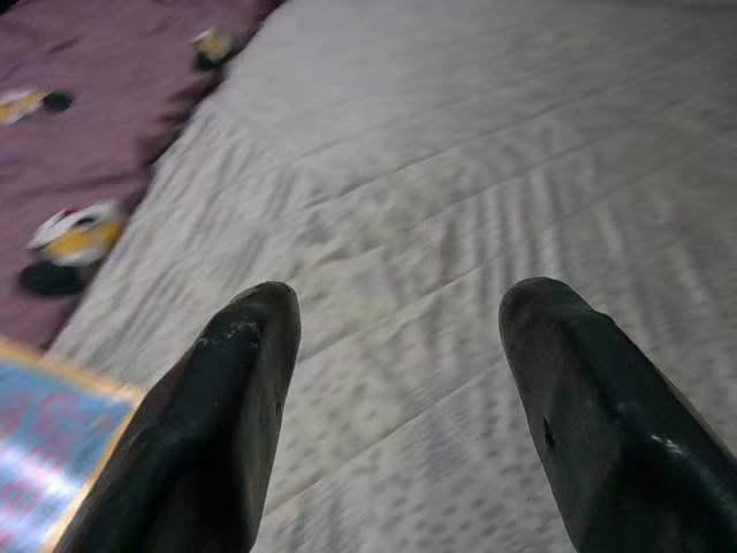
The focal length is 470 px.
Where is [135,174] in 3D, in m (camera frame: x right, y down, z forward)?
(-0.290, -0.127, 0.576)

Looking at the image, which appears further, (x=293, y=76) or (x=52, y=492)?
(x=293, y=76)

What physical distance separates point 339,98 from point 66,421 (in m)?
0.585

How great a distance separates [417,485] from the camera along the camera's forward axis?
356mm

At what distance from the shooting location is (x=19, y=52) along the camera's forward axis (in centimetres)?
79.3

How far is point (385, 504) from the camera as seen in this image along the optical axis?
347mm

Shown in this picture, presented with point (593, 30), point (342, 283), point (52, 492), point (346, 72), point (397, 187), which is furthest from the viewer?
point (593, 30)

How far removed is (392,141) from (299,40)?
1.255ft

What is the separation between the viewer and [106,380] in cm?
39.9

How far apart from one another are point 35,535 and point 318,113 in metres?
0.603

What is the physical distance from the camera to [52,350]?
427 millimetres

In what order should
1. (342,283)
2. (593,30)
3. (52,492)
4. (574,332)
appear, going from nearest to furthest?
(574,332) < (52,492) < (342,283) < (593,30)

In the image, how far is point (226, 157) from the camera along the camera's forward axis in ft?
2.096

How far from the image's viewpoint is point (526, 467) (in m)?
0.367

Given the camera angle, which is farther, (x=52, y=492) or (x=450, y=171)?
(x=450, y=171)

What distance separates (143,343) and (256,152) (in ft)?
1.046

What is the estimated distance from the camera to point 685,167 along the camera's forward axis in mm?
654

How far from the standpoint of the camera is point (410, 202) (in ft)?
1.908

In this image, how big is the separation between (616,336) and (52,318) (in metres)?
0.501

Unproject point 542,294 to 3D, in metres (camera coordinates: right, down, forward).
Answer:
(0.033, 0.003, 0.091)

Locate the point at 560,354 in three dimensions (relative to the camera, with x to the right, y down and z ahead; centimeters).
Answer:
(2.9, 1.2, 7.3)

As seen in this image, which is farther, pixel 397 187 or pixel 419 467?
pixel 397 187

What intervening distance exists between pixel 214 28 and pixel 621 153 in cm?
72.1
